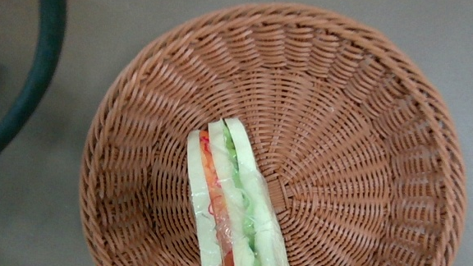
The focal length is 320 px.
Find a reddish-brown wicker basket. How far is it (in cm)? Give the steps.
Position in the image: (351, 130)
Opposite edges: (96, 263), (444, 106)
Size in pixels = √((444 - 96)² + (263 - 106)²) = 382 px
True size ≈ 29.0 cm
Distance from the camera = focal length · true size / size in pixels = 320 · 29.0 / 382 = 24.3 cm
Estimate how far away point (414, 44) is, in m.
0.27
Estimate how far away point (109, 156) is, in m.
0.25
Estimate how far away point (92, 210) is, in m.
0.24
